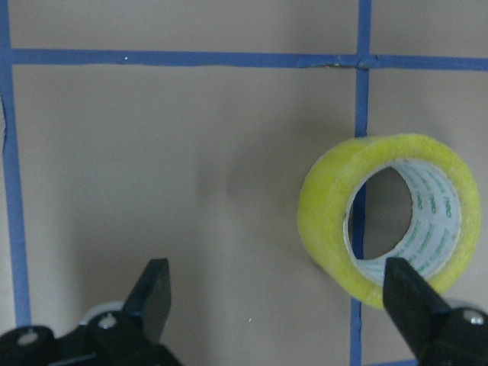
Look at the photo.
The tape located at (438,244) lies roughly 13.6 centimeters from the fingertips.
